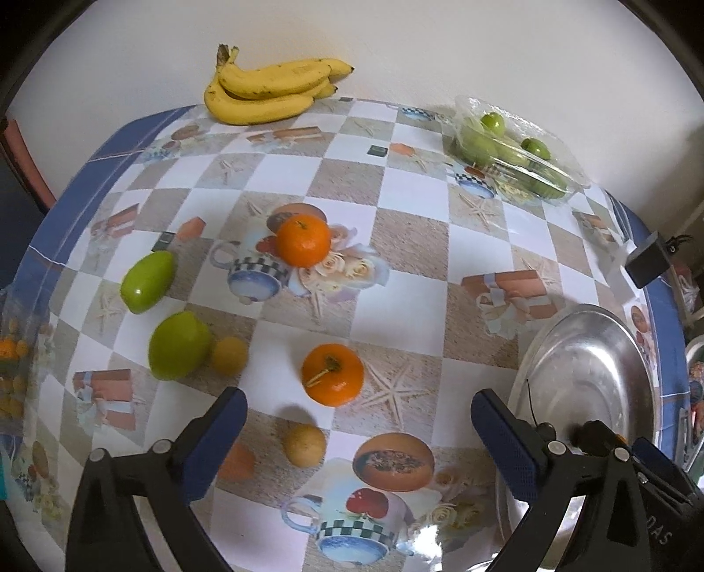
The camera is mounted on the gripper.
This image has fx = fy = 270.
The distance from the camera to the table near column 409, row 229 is 22 centimetres.
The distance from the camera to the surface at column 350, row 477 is 14 centimetres.
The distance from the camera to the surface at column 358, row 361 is 15 centimetres.
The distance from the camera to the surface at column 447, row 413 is 16 centimetres.
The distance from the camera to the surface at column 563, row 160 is 26 centimetres.
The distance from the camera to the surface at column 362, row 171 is 25 centimetres.
